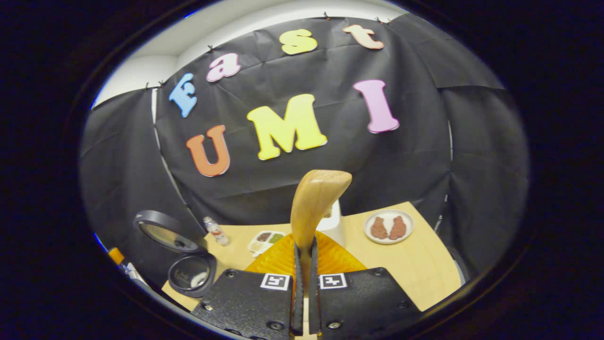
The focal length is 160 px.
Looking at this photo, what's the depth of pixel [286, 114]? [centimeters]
About 71.7 cm

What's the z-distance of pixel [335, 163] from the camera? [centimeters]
About 74.1 cm

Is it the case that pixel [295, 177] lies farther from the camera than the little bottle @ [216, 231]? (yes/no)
Yes

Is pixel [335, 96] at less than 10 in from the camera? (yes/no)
No

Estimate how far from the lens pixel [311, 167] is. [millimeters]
About 765 mm

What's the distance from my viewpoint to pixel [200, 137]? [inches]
About 29.7 in

